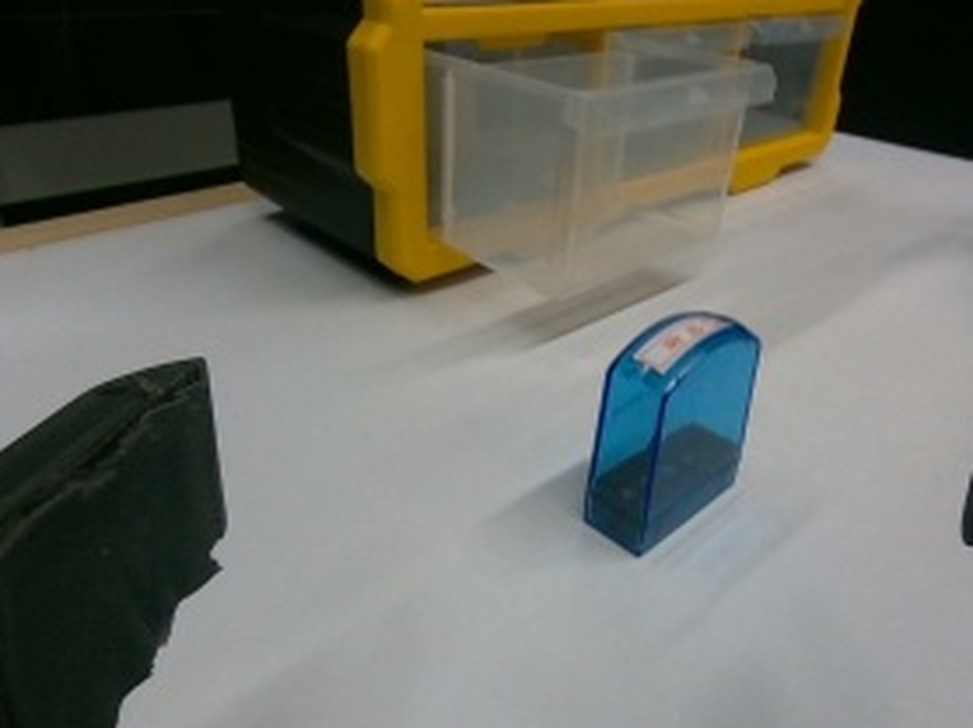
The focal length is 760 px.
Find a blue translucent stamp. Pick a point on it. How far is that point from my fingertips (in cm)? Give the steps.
Where the fingertips would meet: pixel (586, 415), depth ~ 11.4 cm
Blue translucent stamp: pixel (677, 386), depth ~ 19.1 cm
Forward = object depth - fingertip depth = 19.1 - 11.4 = 7.7 cm
Right of the fingertips ~ 2.9 cm
Down from the fingertips ~ -0.2 cm
Straight-line distance = sqrt(forward**2 + right**2 + down**2) = sqrt(7.7**2 + 2.9**2 + (-0.2)**2) = 8.2 cm
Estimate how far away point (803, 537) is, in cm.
22.5
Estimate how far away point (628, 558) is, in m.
0.214
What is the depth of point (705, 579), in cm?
20.8
